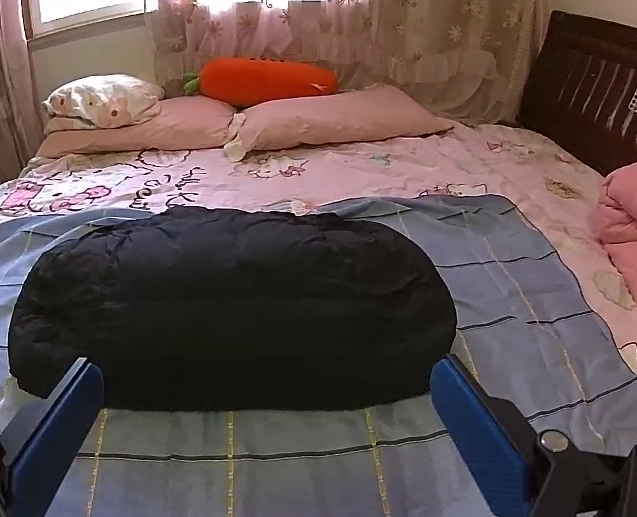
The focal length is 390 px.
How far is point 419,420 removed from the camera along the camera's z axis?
1.361ft

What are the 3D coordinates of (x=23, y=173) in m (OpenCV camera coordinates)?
(-0.920, -0.268, 0.957)

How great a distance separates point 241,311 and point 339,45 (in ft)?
4.111

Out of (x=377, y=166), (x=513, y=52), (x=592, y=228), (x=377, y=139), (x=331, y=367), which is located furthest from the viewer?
(x=513, y=52)

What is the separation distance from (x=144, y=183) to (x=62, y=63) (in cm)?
89.3

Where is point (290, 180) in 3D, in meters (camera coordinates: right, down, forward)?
(-0.066, -0.186, 0.927)

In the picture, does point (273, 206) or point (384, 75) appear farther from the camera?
point (384, 75)

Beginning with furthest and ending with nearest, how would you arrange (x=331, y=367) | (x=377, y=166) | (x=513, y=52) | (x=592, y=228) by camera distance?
(x=513, y=52), (x=377, y=166), (x=592, y=228), (x=331, y=367)

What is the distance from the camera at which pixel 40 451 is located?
0.068 meters

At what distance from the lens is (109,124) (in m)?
1.025

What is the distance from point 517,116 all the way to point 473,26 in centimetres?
45.7

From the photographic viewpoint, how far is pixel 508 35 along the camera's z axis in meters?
1.299

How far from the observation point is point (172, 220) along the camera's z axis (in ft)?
1.635

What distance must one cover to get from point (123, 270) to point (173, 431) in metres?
0.196

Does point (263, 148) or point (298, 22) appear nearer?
point (263, 148)

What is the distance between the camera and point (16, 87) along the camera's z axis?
1.139m

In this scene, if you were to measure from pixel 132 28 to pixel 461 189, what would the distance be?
1288 millimetres

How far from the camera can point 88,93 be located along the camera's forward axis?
1.001m

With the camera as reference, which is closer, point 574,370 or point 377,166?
point 574,370

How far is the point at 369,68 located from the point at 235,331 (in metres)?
1.303

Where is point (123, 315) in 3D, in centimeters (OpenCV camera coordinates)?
(-21.0, 6.4, 38.6)

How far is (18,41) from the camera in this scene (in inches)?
41.44

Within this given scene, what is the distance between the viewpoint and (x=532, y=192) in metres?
0.907
